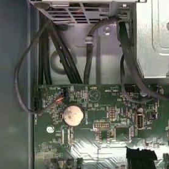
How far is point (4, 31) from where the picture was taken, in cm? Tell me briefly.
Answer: The camera sees point (4, 31) at a depth of 19.8 centimeters.
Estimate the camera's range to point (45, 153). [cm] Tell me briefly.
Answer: The distance from the camera to point (45, 153) is 26.2 centimeters.
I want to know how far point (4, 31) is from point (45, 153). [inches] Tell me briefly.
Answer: Point (45, 153) lies at a distance from point (4, 31) of about 5.1 inches.
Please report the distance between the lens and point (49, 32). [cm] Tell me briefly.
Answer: Measured from the camera, point (49, 32) is 25.9 centimeters away.
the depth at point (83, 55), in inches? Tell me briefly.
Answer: Point (83, 55) sits 10.6 inches from the camera.
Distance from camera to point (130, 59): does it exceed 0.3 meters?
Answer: No.
